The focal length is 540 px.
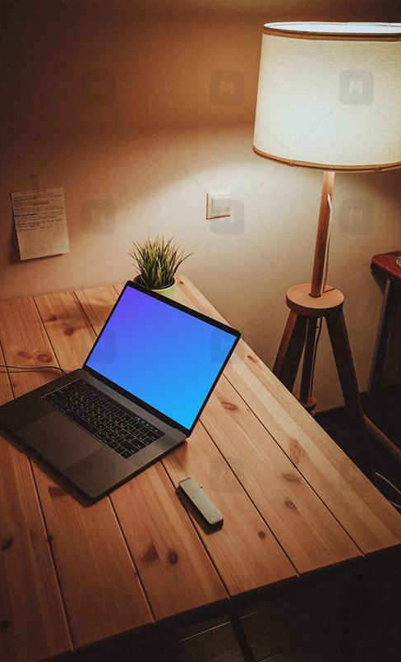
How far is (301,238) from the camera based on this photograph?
2029 mm

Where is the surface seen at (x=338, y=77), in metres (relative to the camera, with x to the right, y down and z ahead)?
(0.32, -0.60, 1.31)

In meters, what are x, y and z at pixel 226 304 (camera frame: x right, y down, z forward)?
(0.10, -0.10, 2.04)

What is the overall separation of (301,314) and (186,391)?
668 mm

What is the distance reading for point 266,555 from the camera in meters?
0.92

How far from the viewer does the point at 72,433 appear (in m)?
1.14

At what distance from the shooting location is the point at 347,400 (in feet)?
5.99

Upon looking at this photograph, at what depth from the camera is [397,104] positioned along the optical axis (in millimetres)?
1362

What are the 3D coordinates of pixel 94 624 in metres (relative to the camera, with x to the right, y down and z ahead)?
(-0.16, 0.44, 0.81)

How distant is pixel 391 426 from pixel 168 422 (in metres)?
1.47

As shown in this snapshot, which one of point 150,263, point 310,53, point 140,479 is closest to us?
point 140,479

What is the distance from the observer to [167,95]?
161 cm

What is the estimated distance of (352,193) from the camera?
201cm

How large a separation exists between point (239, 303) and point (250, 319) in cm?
9

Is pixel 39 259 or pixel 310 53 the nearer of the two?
pixel 310 53

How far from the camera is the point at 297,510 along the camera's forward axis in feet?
3.32

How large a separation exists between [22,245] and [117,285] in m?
0.33

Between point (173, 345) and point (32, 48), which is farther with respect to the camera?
point (32, 48)

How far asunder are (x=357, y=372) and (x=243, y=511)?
157 centimetres

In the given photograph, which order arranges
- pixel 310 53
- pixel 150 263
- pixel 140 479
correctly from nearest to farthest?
pixel 140 479, pixel 310 53, pixel 150 263

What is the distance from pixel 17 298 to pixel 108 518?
96 cm

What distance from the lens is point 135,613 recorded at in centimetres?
82

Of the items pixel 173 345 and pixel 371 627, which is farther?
pixel 371 627
